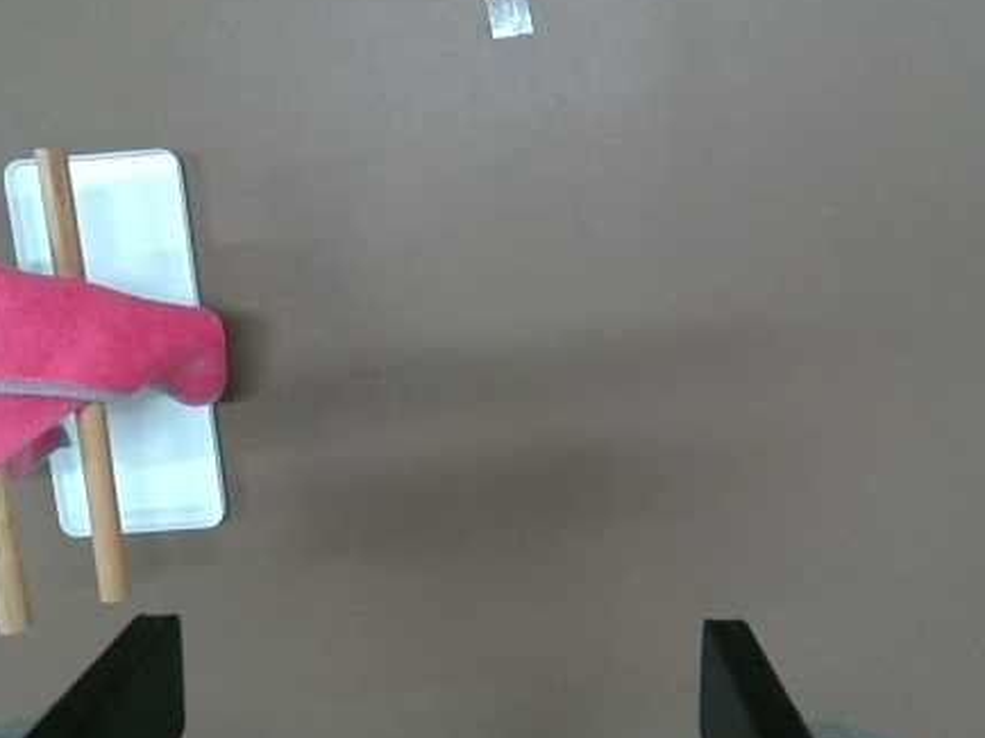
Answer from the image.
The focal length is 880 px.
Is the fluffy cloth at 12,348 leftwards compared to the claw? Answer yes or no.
Yes

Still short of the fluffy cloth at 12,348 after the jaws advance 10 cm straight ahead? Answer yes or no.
Yes

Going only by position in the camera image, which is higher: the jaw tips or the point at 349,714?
The jaw tips

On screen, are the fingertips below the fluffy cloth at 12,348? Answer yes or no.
Yes

